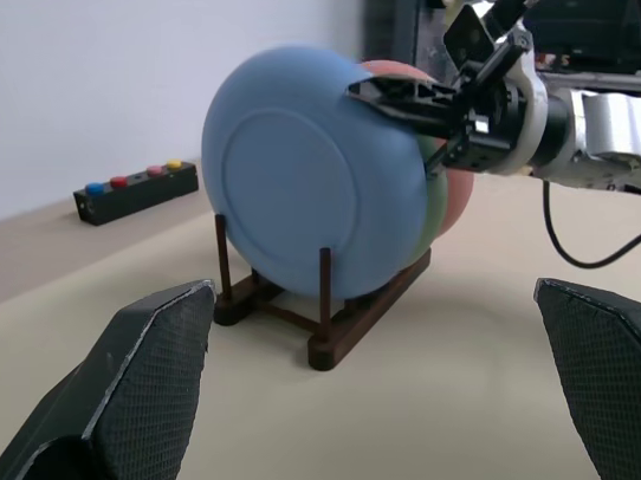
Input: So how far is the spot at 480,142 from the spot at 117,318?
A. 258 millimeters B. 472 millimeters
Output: A
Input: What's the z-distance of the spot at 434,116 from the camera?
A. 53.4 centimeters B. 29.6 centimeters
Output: B
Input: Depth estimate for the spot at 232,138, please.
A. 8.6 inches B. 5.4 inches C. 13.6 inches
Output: C
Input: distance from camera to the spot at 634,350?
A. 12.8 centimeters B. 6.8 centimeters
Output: B
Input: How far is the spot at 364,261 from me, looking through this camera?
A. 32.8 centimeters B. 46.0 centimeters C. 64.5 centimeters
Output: A
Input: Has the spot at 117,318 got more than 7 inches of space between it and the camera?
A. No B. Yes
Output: A
